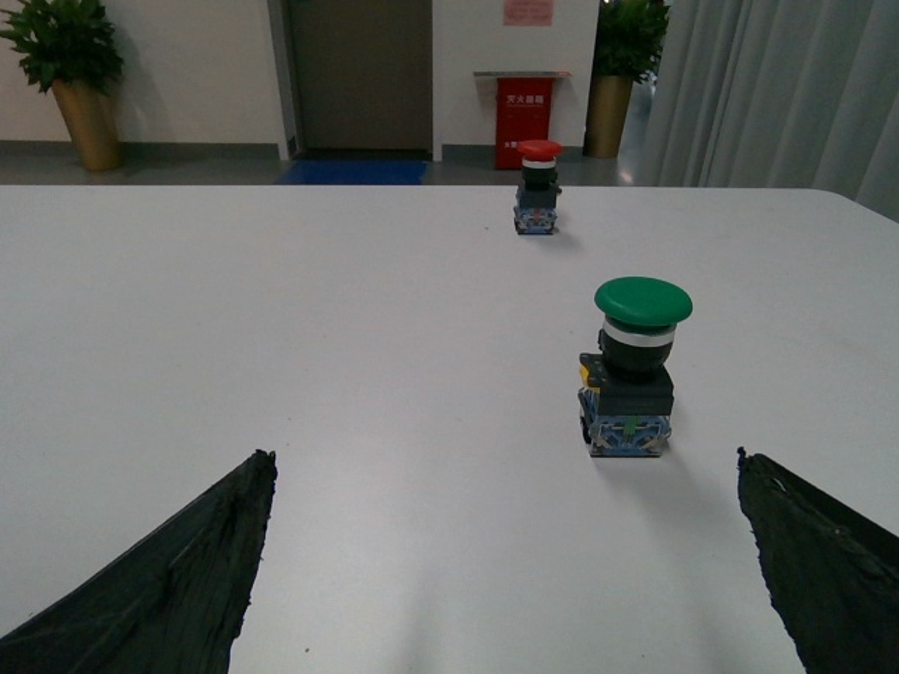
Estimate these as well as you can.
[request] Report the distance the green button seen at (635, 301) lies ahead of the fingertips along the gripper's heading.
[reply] around 121 millimetres
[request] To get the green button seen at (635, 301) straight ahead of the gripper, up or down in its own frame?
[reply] down
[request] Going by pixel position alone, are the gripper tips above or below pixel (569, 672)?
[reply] above
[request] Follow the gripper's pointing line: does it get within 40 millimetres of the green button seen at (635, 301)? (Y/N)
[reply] N
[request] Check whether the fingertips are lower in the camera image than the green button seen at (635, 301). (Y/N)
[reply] Y
